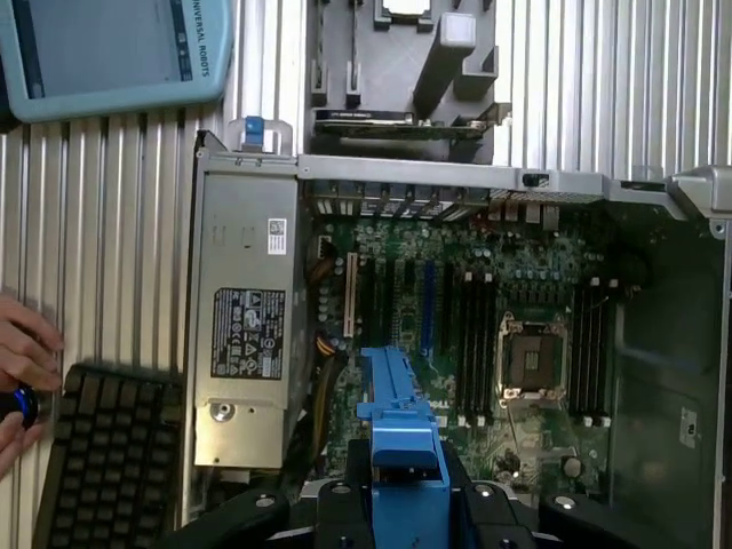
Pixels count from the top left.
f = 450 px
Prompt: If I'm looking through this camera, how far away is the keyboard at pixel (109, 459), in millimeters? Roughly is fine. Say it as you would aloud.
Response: Four hundred forty-eight millimetres

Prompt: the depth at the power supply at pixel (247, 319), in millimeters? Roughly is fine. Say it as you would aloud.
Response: Three hundred twenty-one millimetres

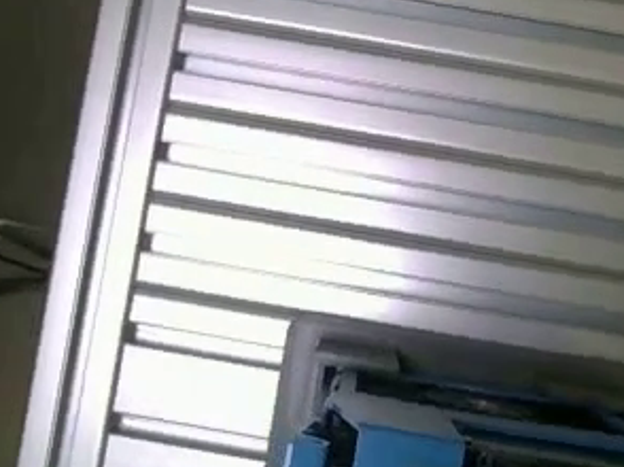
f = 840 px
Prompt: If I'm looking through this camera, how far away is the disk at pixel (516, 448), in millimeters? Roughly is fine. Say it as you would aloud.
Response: Two hundred twelve millimetres

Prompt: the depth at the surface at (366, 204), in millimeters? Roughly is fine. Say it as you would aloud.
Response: Three hundred fifty-nine millimetres

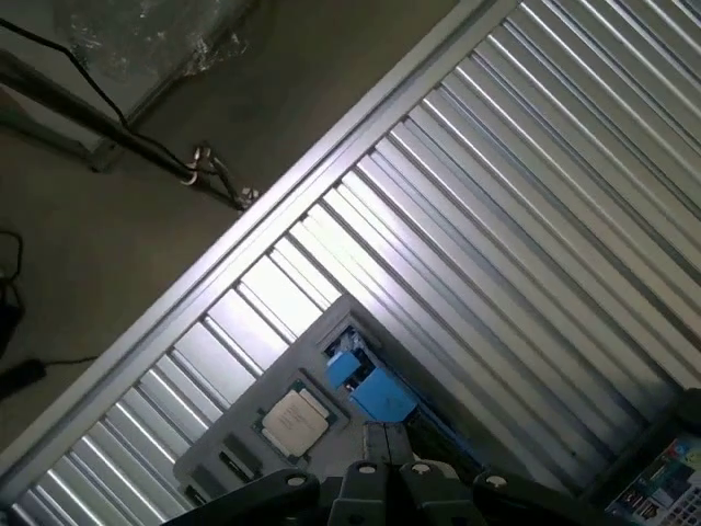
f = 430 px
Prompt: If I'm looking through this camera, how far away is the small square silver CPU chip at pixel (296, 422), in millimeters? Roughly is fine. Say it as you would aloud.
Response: Three hundred thirty-six millimetres

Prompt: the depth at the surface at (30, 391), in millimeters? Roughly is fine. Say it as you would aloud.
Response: One thousand two hundred six millimetres

